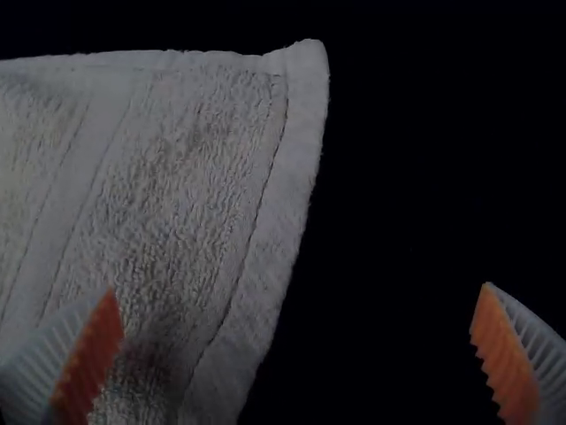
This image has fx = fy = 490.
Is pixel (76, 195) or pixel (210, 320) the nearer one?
pixel (210, 320)
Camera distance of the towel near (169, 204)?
approximately 139 mm
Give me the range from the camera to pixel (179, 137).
approximately 145 mm
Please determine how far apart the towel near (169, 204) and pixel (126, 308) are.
approximately 33 mm
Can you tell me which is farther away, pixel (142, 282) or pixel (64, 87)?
pixel (64, 87)
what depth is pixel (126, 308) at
approximately 130 mm
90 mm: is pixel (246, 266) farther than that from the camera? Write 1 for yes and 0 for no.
1
